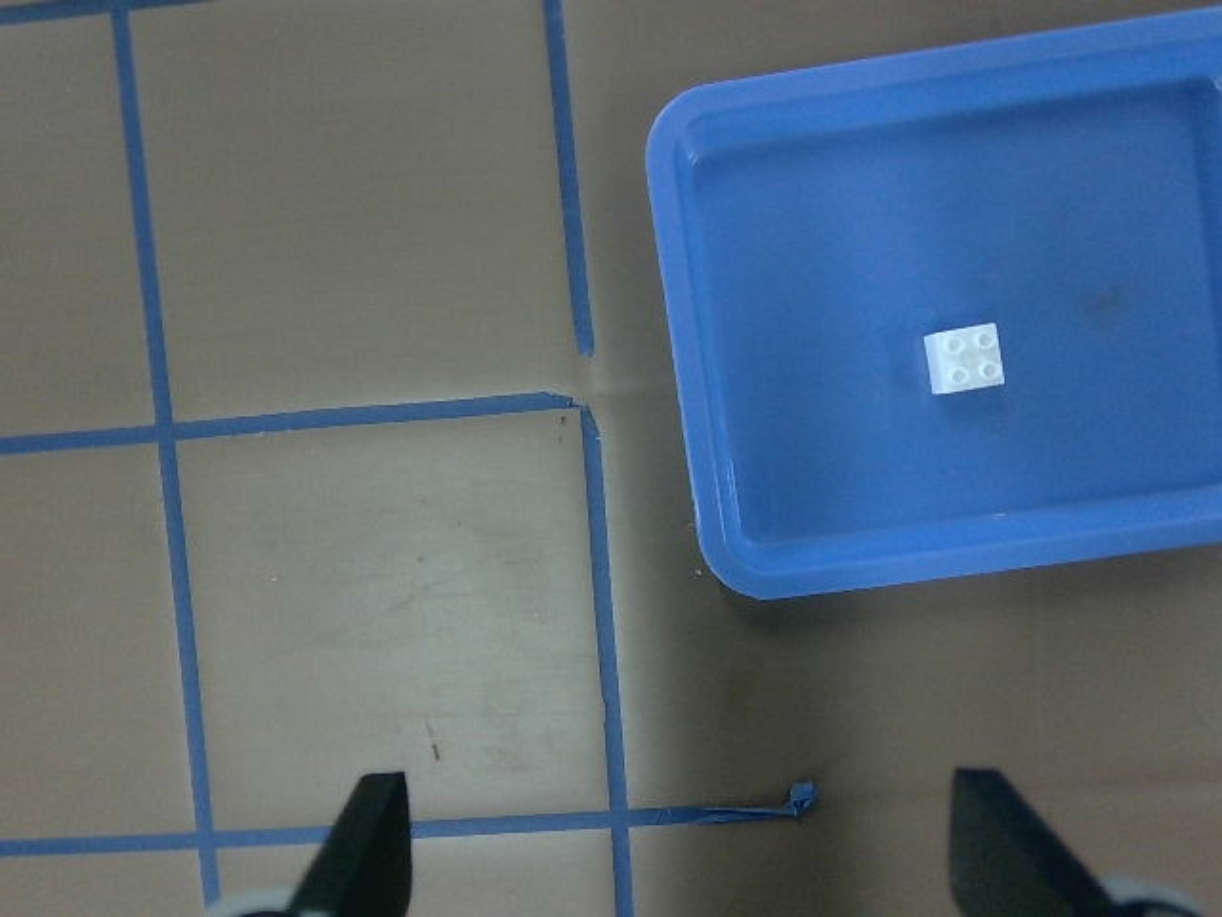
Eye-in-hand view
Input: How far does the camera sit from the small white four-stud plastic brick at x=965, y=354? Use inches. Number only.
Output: 18.1
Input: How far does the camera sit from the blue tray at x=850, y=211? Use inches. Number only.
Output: 18.8
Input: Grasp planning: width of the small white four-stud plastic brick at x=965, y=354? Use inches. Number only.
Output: 1.4
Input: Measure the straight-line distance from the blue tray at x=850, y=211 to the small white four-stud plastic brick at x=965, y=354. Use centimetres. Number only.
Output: 9.8
